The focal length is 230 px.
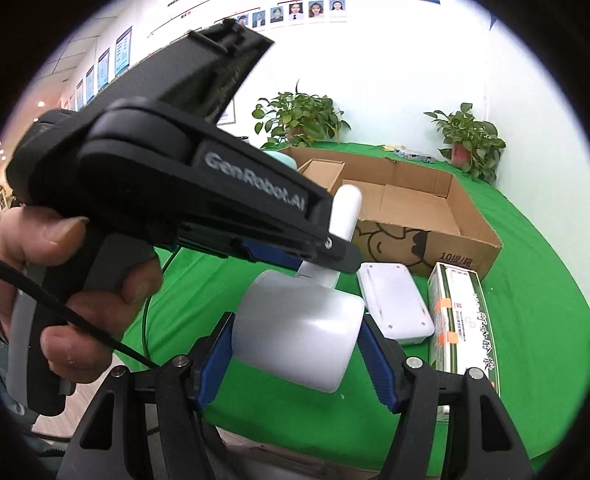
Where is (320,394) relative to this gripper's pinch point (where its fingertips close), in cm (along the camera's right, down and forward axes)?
(1.9, 7.6, 2.6)

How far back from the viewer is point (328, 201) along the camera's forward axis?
2.87 inches

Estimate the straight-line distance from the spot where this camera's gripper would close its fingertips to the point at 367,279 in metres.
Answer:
0.128

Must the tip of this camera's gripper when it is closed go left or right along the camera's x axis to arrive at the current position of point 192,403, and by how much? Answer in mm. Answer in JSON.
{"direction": "left", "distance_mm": 36}

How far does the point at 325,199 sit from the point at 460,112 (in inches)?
51.33

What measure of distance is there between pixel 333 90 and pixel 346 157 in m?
0.924

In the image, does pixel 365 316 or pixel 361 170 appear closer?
pixel 365 316

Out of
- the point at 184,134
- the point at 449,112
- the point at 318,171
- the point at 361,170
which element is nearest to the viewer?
the point at 184,134

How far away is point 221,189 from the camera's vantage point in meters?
0.051

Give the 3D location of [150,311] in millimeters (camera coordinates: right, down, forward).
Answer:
(-178, 69, 227)

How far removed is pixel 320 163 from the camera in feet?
1.565

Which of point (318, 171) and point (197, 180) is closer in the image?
point (197, 180)

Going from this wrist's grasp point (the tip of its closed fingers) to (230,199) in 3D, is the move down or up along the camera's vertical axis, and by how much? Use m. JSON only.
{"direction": "up", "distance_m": 0.050}

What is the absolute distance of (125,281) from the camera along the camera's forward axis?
0.244 feet

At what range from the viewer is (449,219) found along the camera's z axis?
0.389 meters

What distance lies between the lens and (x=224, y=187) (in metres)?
0.052

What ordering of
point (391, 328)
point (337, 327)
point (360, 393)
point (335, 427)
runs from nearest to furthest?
point (337, 327)
point (335, 427)
point (360, 393)
point (391, 328)

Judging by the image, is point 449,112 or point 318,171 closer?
point 318,171

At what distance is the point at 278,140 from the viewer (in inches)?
43.39

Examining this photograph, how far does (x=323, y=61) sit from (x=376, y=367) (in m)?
1.518

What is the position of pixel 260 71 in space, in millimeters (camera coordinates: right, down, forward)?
(-242, -1240, 1139)

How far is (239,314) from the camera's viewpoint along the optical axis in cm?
10.5

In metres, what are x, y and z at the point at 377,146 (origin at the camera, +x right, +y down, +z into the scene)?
(0.481, -0.636, 1.165)

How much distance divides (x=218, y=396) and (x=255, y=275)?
6.12 inches

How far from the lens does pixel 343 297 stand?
0.369ft

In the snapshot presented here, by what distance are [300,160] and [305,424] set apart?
0.595 meters

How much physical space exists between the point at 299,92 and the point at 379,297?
143.2cm
